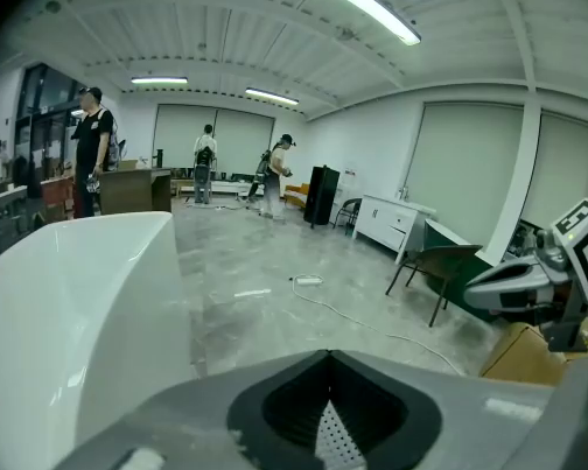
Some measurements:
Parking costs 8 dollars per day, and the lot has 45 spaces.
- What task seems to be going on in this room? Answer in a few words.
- Unclear; perhaps testing or recording with equipment
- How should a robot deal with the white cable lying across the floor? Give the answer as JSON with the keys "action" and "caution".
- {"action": "lift it gently and move it aside", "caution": "avoid tugging it or rolling over it"}
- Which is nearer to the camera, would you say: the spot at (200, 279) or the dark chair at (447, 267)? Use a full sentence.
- Between the dark chair at (447, 267) and the spot at (200, 279), the nearer to the camera turns out to be the dark chair at (447, 267).
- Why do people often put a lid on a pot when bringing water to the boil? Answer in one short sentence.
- A lid traps heat, so the water boils faster.
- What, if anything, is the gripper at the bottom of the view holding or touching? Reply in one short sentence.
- The gripper doesn't appear to be holding anything.
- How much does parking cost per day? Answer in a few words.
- 8 dollars per day
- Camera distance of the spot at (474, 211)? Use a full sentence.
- The distance between the camera and the spot at (474, 211) comes out to 5.0 feet.
